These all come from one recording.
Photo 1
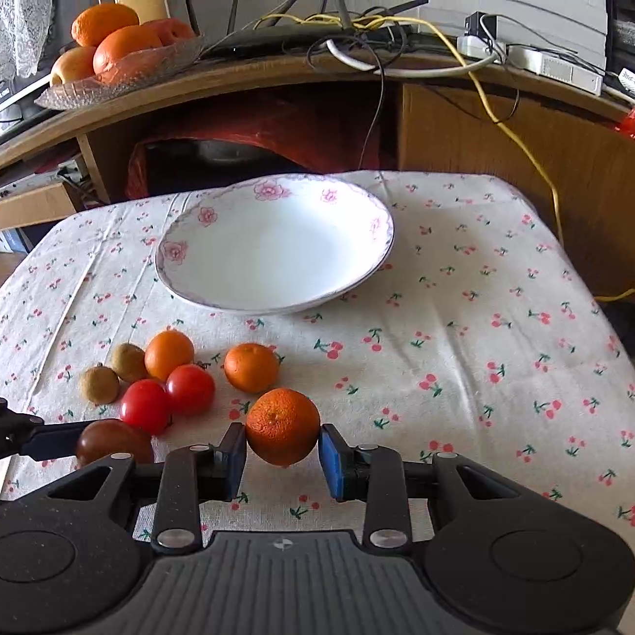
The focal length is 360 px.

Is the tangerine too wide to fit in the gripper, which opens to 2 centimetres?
Yes
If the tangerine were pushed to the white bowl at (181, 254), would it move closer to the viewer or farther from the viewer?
Farther
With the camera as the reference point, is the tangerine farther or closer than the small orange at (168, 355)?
Closer
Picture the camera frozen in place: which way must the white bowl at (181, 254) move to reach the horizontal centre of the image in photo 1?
Right
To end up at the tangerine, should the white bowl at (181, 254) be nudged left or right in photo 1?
Right
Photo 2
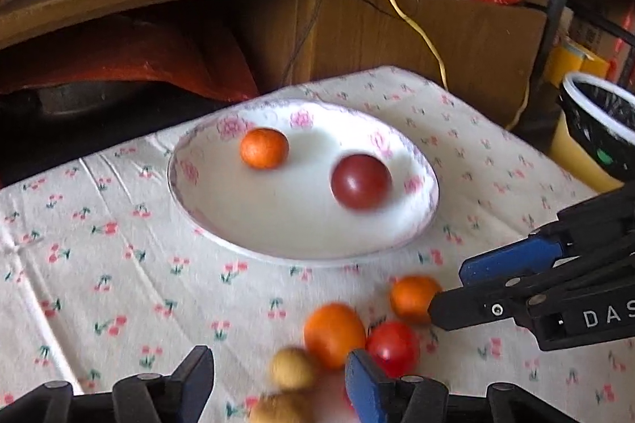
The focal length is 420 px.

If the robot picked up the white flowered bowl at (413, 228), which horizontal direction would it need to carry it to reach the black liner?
Right
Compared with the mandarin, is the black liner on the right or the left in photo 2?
Right
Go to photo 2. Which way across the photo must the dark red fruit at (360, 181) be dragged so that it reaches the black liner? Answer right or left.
Right
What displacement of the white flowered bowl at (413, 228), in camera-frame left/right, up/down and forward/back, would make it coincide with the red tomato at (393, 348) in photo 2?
Left by 2.4 centimetres, down by 6.2 centimetres, back by 4.5 centimetres
